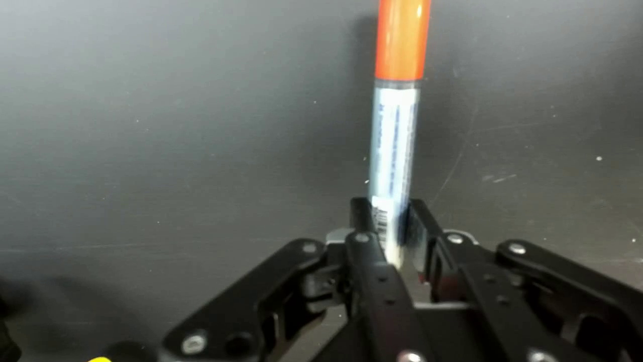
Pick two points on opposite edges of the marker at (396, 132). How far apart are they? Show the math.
True size: about 1.7 cm
Edge pixels: (372, 130), (414, 134)
Size in pixels = sqrt((414 - 372)^2 + (134 - 130)^2) = 42 px
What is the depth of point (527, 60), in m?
0.17
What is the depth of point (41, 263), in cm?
22.6
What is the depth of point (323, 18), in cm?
16.8
